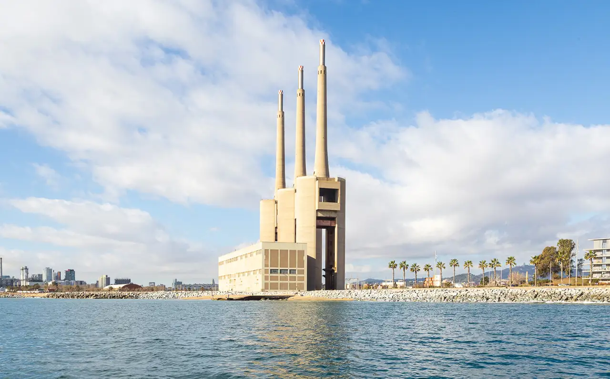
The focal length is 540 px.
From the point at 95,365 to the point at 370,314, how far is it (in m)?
45.4

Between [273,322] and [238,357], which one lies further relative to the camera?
[273,322]

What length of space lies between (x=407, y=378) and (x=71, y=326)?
153 feet

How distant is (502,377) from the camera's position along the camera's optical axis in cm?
2777

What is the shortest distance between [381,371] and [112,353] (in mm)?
18892

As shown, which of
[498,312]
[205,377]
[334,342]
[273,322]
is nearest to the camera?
[205,377]

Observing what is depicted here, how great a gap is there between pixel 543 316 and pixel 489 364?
127ft

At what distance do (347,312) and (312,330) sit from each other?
1015 inches

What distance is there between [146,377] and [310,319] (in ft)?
124

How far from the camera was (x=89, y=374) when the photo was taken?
96.5ft

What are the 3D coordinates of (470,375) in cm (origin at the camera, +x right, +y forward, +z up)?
(871, 2850, -979)

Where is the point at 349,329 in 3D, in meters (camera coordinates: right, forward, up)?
(4.27, 51.75, -13.35)

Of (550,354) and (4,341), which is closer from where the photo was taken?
(550,354)

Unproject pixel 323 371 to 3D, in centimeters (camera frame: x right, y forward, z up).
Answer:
(100, 2936, -988)

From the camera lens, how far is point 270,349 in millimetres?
37812

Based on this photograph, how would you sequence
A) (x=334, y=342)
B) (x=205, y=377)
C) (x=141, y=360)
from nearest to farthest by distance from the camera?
(x=205, y=377), (x=141, y=360), (x=334, y=342)

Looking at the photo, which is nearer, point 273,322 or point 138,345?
point 138,345

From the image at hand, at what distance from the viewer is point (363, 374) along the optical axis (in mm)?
28562

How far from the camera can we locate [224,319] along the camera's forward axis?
6725cm

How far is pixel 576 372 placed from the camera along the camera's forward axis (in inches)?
1150

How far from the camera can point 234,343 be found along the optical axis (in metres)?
41.2

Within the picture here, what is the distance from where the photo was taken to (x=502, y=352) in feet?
118

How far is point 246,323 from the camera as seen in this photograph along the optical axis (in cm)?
5950
